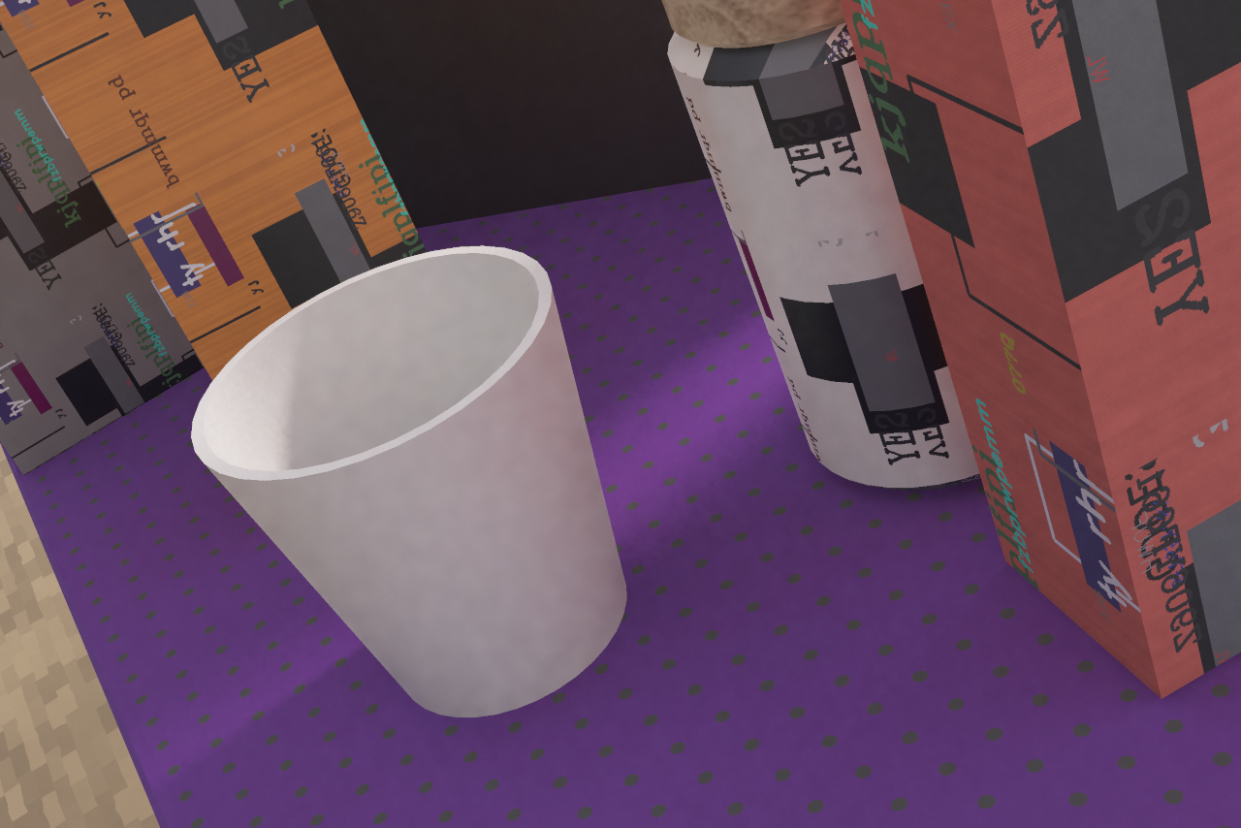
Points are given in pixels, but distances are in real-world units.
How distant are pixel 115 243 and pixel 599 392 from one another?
0.193 m

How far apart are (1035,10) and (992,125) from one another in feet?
0.073

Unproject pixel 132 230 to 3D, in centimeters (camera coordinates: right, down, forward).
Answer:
(-12.7, -4.8, 42.5)

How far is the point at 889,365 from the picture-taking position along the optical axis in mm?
367

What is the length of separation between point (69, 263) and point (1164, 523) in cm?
39.4

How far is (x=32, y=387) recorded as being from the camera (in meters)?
0.566

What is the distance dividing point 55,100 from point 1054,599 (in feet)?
0.873

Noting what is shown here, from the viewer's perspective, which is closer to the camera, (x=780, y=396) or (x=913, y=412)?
(x=913, y=412)

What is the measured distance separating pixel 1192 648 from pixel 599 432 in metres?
0.195

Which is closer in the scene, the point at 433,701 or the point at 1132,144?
the point at 1132,144

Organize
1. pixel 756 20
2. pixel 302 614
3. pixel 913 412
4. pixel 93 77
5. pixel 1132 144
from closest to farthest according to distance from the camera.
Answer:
pixel 1132 144 → pixel 756 20 → pixel 913 412 → pixel 93 77 → pixel 302 614

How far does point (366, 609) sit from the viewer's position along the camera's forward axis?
0.362m

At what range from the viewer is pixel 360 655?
0.420 metres

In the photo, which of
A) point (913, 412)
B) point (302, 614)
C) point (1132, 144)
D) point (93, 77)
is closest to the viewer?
point (1132, 144)

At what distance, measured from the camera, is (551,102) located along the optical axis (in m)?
0.575

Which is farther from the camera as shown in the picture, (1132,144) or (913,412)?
(913,412)

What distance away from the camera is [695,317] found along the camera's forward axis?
50.0 centimetres

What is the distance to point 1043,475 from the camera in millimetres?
316

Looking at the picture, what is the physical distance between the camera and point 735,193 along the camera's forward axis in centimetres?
36.0

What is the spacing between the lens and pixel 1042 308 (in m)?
0.278

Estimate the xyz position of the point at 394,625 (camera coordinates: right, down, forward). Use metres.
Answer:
(-0.050, 0.047, 0.364)

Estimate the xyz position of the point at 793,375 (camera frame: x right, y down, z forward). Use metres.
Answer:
(0.041, -0.009, 0.391)

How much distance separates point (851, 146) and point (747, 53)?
1.13 inches
